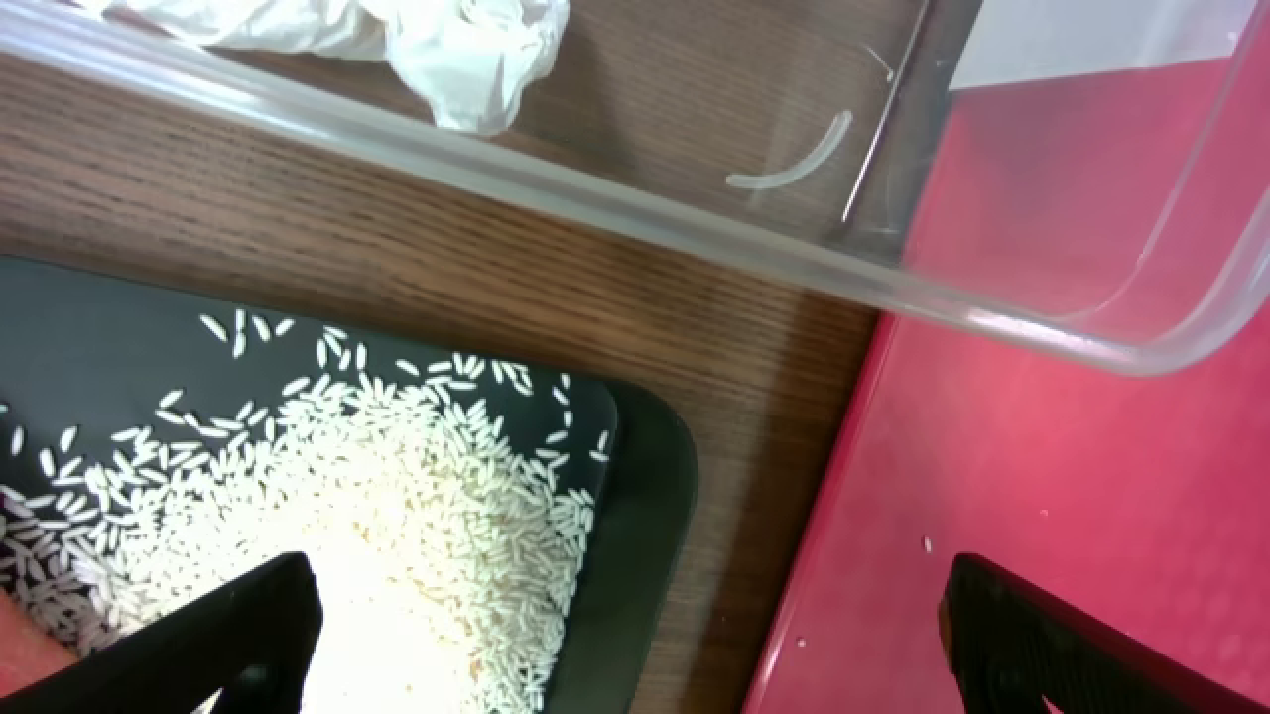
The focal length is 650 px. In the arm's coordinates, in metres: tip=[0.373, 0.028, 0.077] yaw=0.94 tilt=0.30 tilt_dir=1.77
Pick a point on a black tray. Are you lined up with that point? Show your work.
Black tray: at (108, 340)
Going straight down, the gripper lands at: (569, 409)
Gap right in the picture ≈ -0.107 m
Gap up in the picture ≈ 0.023 m
Picture right, in the arm's axes = (cos(yaw), sin(yaw)) = (cos(0.94), sin(0.94)) = (0.590, 0.808)
Picture up, in the arm's axes = (-sin(yaw), cos(yaw)) = (-0.808, 0.590)
Move = gap right · picture right + gap up · picture up = -0.107 · (0.590, 0.808) + 0.023 · (-0.808, 0.590) = (-0.082, -0.073) m
Target = tip + move = (0.373, 0.028) + (-0.082, -0.073) = (0.291, -0.045) m
Distance to move = √((-0.082)² + (-0.073)²) = 0.110 m
Lined up (within 0.02 m)? 0.110 ≥ 0.02, so no
